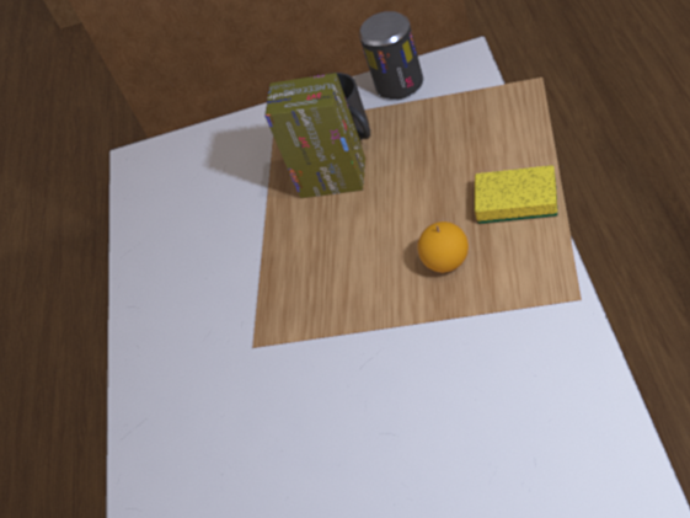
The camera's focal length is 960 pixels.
Q: Range to the sponge located at (515,195)? Tell me briefly.
A: Looks like 1.2 metres.
Q: Which one is closer up, pixel (363,80) or the box located at (316,135)? Tell me briefly.
A: The box located at (316,135).
Q: Which is the closer of the two, pixel (636,193) or pixel (310,151)? Answer in a sentence.
A: I'd say pixel (310,151).
Q: Now find how far the can located at (391,55) is from the sponge located at (515,195). Tell me briefly.
A: ~0.3 metres
Q: What's the camera's distance to the can located at (391,55)? Tell me briefly.
A: Depth: 1.4 metres.
